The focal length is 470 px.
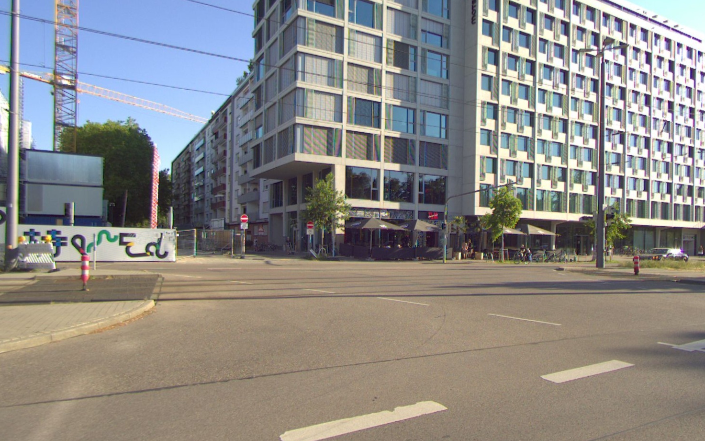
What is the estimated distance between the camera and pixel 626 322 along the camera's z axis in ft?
26.5

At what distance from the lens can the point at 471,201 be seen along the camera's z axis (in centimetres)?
4934

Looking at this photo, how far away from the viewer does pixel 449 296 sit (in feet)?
35.5

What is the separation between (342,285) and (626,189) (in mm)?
62537

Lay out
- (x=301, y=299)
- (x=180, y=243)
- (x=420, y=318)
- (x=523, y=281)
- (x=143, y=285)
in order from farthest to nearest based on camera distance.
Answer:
(x=180, y=243) > (x=523, y=281) > (x=143, y=285) > (x=301, y=299) > (x=420, y=318)

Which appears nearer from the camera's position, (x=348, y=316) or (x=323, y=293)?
(x=348, y=316)

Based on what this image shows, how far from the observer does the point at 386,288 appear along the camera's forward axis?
1235 cm

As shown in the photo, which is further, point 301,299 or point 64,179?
point 64,179

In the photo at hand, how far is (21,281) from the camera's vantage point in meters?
12.7

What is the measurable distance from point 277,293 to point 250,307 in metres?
1.95

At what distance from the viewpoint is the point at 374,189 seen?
46508 millimetres

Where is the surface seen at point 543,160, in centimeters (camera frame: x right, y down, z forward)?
(2234, -667, 5472)

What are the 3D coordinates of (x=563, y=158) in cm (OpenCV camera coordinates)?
(2549, -714, 5645)

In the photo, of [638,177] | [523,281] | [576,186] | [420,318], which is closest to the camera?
[420,318]

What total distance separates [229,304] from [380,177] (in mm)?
38014

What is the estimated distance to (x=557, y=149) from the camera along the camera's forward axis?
185 ft

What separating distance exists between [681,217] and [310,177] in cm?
5715

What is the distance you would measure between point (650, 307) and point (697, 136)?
7875cm

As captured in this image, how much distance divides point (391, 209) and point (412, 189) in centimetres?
316

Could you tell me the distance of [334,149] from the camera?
4419 centimetres

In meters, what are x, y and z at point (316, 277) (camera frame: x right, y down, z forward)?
(-1.17, 1.78, 15.32)

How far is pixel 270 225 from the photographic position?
61469mm

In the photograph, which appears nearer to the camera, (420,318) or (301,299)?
(420,318)
